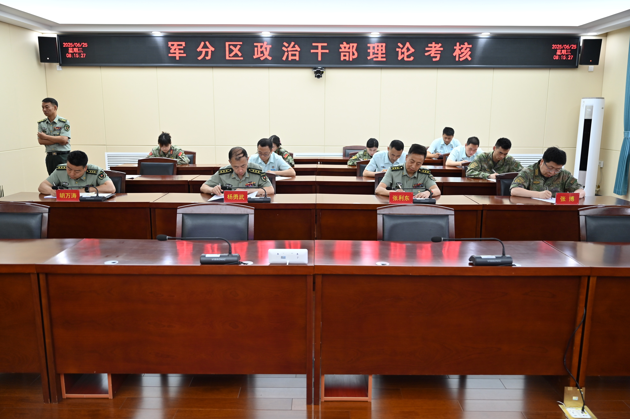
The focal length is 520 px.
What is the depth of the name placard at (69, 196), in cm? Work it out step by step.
Endpoints: (56, 195), (79, 195)
Actual size ≈ 20.0 cm
Size in the image = 79 − 56 = 23 px
Distance = focal length × actual size / size in the image = 520 × 20.0 / 23 = 452.2 cm
